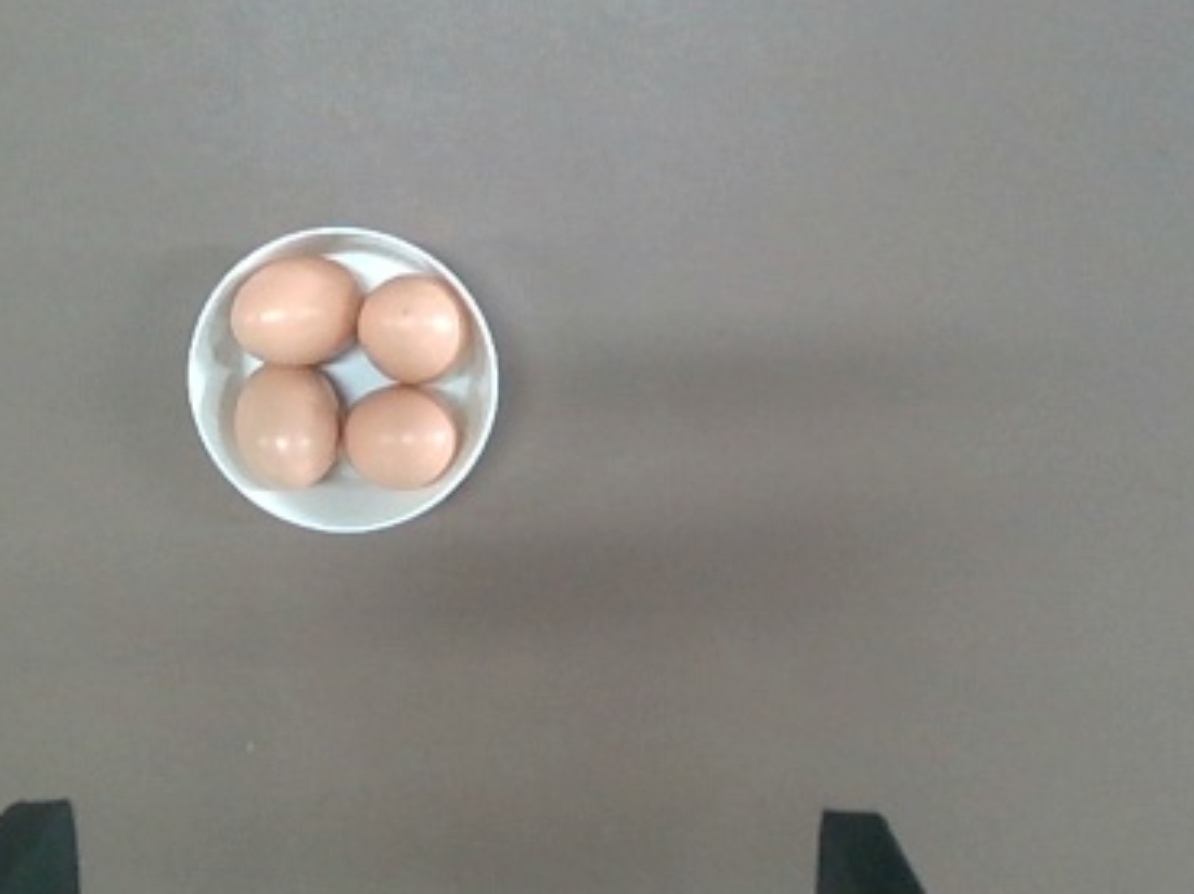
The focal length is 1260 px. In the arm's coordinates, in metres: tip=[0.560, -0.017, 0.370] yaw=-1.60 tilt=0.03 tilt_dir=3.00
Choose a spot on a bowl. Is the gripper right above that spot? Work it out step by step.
Bowl: at (346, 505)
Spot straight below the gripper: (513, 394)
Offset right in the image ≈ -0.066 m
Offset up in the image ≈ -0.038 m
Image right, in the arm's axes = (cos(yaw), sin(yaw)) = (cos(-1.60), sin(-1.60)) = (-0.029, -1.000)
Image up, in the arm's axes = (-sin(yaw), cos(yaw)) = (1.000, -0.029)
Move = offset right × image right + offset up × image up = -0.066 × (-0.029, -1.000) + (-0.038) × (1.000, -0.029) = (-0.036, 0.067) m
Target = tip + move = (0.560, -0.017) + (-0.036, 0.067) = (0.524, 0.050) m
Length of the move = √((-0.036)² + 0.067²) = 0.076 m
Lined up (within 0.02 m)? 0.076 ≥ 0.02, so no
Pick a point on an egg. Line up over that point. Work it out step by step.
Egg: at (294, 310)
Spot straight below the gripper: (513, 394)
Offset right in the image ≈ -0.081 m
Offset up in the image ≈ 0.041 m
Image right, in the arm's axes = (cos(yaw), sin(yaw)) = (cos(-1.60), sin(-1.60)) = (-0.029, -1.000)
Image up, in the arm's axes = (-sin(yaw), cos(yaw)) = (1.000, -0.029)
Move = offset right × image right + offset up × image up = -0.081 × (-0.029, -1.000) + 0.041 × (1.000, -0.029) = (0.043, 0.080) m
Target = tip + move = (0.560, -0.017) + (0.043, 0.080) = (0.603, 0.063) m
Length of the move = √(0.043² + 0.080²) = 0.091 m
Lined up before the move (within 0.02 m)? 0.091 ≥ 0.02, so no
